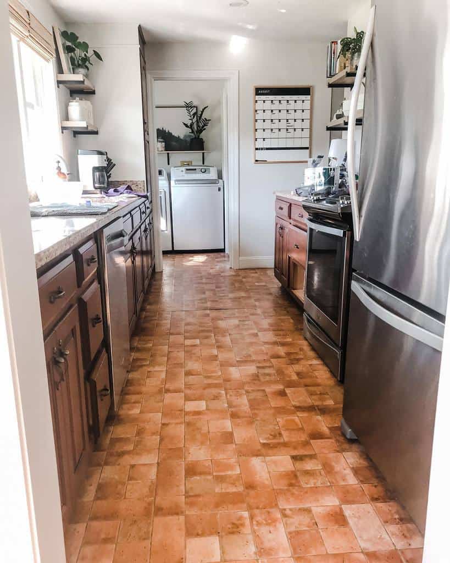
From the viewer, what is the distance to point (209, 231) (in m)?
6.02

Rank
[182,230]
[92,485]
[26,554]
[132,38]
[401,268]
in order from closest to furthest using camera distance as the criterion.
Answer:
1. [26,554]
2. [401,268]
3. [92,485]
4. [132,38]
5. [182,230]

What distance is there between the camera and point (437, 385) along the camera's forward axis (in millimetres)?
1112

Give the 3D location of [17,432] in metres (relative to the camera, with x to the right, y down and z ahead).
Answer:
(-0.33, 0.24, 0.70)

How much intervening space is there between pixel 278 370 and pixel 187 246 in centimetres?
390

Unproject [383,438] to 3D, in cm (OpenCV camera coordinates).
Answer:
(51, 50, 140)

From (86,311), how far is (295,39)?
160 inches

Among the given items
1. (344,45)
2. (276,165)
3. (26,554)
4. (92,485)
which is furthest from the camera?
(276,165)

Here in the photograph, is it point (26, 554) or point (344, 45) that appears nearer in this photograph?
point (26, 554)

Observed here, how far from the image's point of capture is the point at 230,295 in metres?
3.90

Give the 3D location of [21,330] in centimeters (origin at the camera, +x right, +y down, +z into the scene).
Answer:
(-32, 8, 69)

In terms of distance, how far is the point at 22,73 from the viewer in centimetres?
287

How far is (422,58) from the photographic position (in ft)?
3.68

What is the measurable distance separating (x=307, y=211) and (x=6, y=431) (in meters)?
2.16

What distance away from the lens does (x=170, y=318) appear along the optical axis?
329 cm

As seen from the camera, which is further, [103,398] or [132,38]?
[132,38]

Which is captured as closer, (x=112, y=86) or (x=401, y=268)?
(x=401, y=268)

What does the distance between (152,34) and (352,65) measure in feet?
6.61

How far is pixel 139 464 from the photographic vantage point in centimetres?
160

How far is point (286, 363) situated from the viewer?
2.46 metres

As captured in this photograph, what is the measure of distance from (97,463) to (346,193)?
5.82ft

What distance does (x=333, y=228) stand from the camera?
2158mm

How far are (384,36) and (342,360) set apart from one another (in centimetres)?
141
